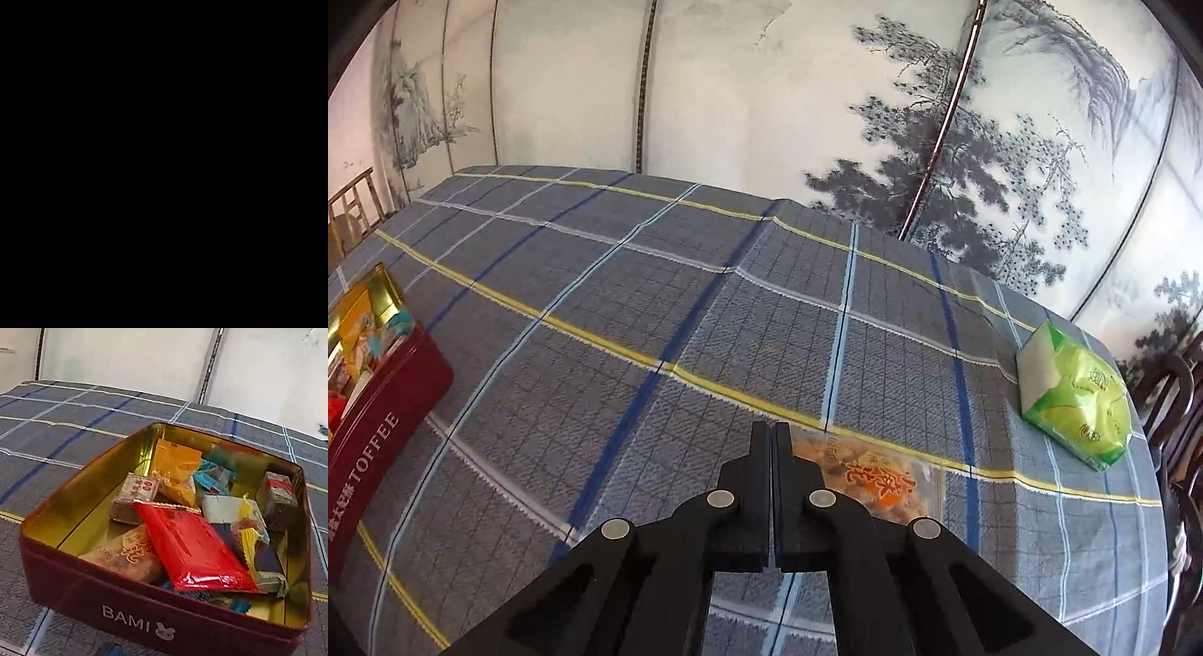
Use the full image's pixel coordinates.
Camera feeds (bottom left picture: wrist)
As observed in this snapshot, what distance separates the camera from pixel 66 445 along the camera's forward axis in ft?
1.326

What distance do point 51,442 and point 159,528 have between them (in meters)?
0.259

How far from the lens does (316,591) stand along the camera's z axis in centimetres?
23.3

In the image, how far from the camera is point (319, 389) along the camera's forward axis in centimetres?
72.9

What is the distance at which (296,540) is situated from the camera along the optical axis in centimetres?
24.2

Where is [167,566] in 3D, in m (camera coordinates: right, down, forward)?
(0.002, 0.043, 0.185)

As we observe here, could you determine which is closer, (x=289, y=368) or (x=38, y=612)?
(x=38, y=612)

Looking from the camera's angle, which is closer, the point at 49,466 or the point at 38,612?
the point at 38,612

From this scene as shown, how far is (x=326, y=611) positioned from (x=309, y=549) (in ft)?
0.211

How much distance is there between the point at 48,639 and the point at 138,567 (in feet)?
0.244

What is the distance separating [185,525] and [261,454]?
15.9 cm

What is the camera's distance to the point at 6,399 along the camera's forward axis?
57.1 cm

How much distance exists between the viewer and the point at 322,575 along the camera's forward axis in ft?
0.824

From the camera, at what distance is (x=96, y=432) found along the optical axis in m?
0.448

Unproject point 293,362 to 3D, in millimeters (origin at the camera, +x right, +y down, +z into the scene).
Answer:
(298, -339, 718)

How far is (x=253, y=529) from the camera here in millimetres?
201

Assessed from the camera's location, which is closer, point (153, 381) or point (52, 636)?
point (52, 636)

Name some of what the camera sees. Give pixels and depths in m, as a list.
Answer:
- dark red tin (164, 621): 0.159 m
- red packet (195, 548): 0.202 m
